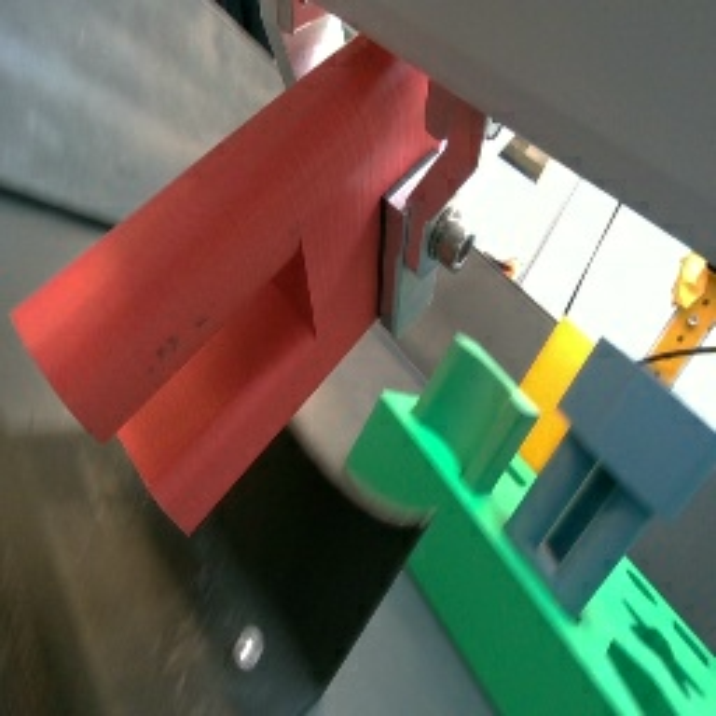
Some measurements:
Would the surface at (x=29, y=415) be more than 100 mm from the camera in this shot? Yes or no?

yes

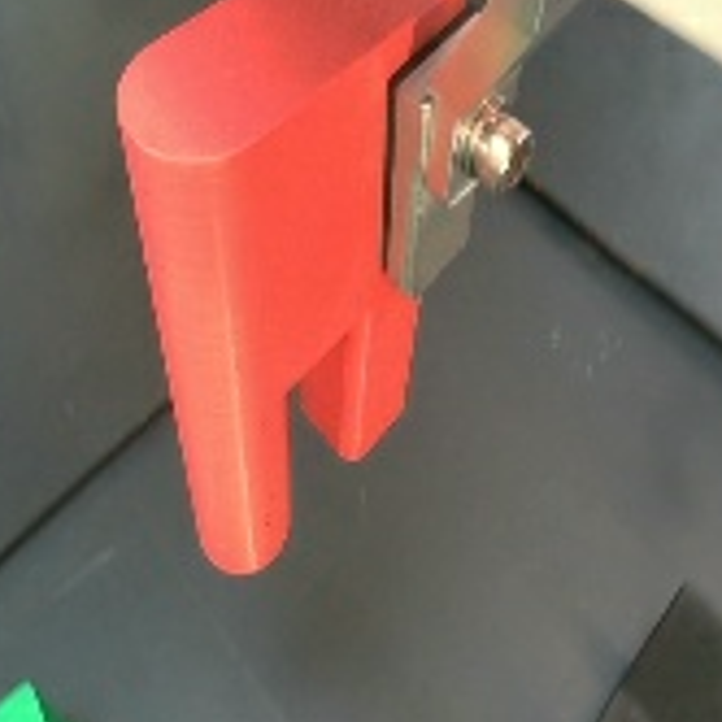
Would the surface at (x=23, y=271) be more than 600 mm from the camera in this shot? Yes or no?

no

